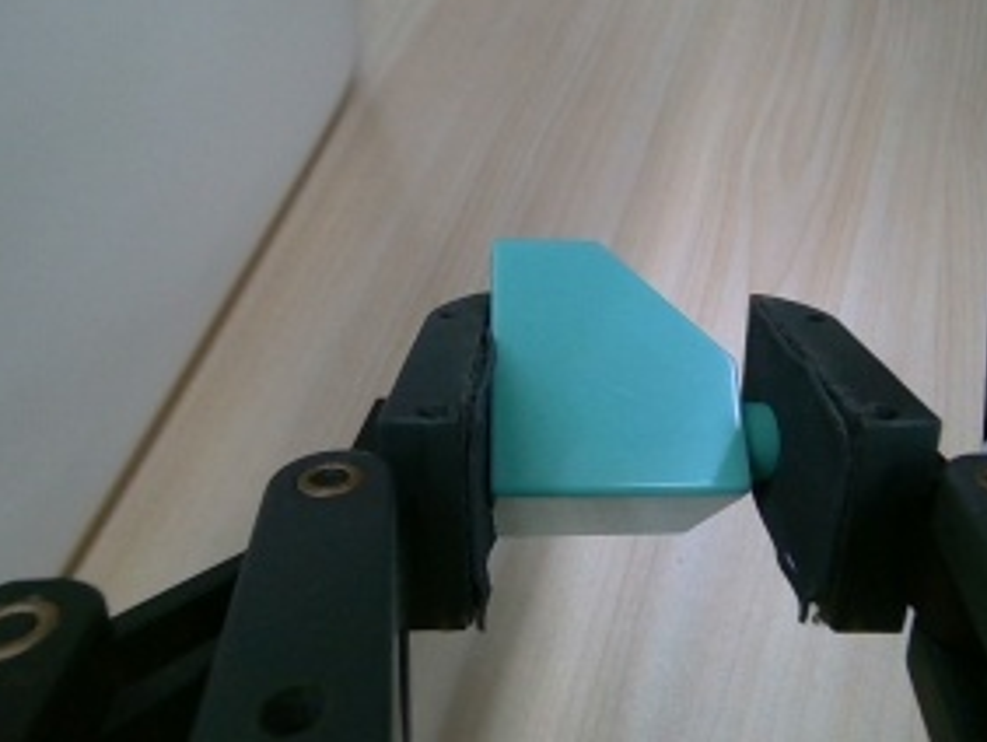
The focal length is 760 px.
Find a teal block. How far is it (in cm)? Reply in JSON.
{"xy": [617, 435], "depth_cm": 9.1}
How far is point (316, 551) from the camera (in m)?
0.060
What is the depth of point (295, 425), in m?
0.177
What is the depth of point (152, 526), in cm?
16.3
